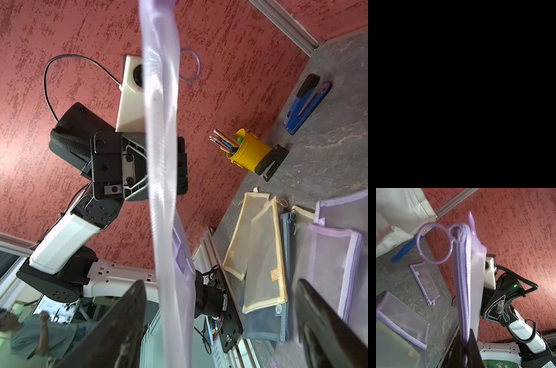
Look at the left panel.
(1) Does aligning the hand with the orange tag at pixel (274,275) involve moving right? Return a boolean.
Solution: True
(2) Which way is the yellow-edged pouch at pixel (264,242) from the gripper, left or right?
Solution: Right for the yellow-edged pouch at pixel (264,242).
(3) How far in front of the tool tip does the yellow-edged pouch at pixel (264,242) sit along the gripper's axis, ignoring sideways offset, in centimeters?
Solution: Still 31.5 centimeters.
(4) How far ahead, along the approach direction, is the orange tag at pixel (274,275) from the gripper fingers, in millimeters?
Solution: Roughly 229 millimeters ahead of the tips.
